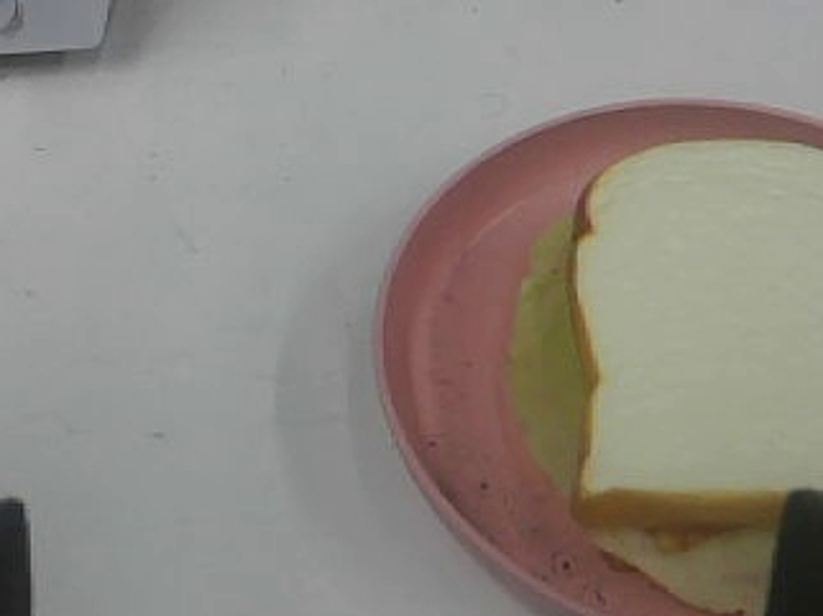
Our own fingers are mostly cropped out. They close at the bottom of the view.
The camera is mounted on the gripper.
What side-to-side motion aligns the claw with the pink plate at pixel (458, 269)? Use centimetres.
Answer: 2.7cm right
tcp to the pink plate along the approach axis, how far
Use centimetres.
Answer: 31.2cm
